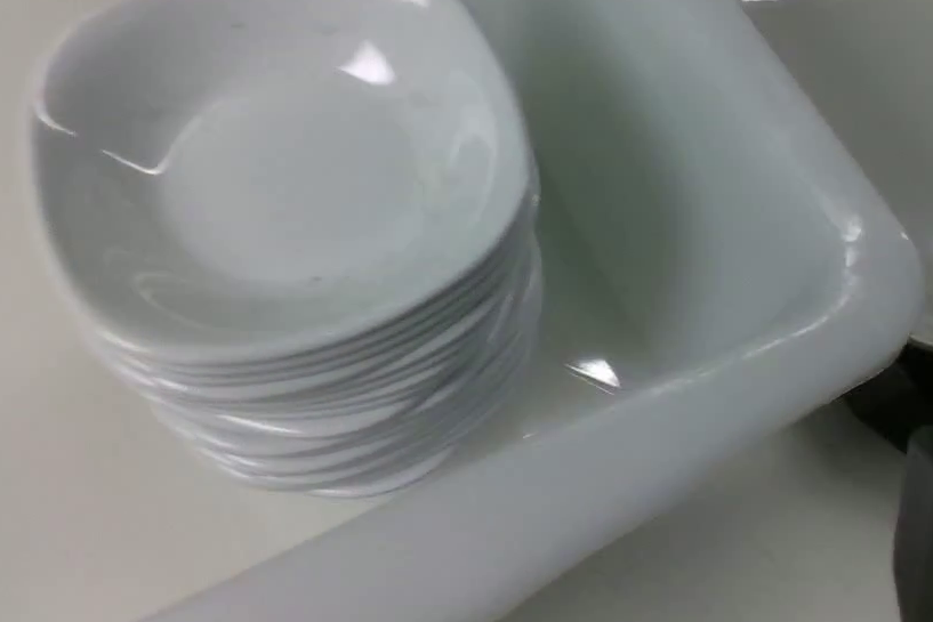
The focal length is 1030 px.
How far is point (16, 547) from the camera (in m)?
0.35
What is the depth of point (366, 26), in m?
0.30
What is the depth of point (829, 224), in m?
0.27
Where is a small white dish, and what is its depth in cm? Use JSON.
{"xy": [281, 158], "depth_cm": 29.7}
